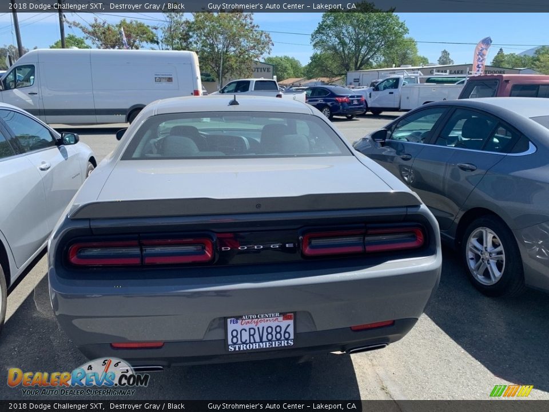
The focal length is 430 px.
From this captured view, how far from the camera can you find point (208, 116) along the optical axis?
11.2 feet

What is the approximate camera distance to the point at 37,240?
370cm

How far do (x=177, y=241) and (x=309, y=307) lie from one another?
0.72 m

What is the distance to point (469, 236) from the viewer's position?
12.7 feet

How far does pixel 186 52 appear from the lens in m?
15.5

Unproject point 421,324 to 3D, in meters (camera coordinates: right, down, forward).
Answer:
(1.14, 0.91, 3.33)

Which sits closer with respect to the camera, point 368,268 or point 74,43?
point 368,268

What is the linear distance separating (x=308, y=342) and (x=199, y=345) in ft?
1.79

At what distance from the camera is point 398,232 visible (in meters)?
2.29

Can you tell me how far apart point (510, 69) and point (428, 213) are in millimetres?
50814

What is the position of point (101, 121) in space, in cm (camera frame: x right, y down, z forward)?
(-611, -300, 1527)

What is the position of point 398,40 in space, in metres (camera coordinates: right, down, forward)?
(19.94, -26.54, 69.31)

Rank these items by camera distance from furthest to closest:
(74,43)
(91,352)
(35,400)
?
(74,43)
(35,400)
(91,352)

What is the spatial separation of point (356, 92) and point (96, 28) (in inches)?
1274

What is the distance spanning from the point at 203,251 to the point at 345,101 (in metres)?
19.3

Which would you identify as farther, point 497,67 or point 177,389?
point 497,67

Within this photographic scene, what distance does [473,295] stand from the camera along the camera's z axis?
3.75 meters

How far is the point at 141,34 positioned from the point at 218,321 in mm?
48122

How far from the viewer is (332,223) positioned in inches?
86.8

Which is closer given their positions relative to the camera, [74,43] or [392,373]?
[392,373]

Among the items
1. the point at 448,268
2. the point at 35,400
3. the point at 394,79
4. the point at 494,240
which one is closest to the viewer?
the point at 35,400

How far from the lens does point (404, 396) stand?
8.39 ft

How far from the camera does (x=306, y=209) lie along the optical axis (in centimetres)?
214
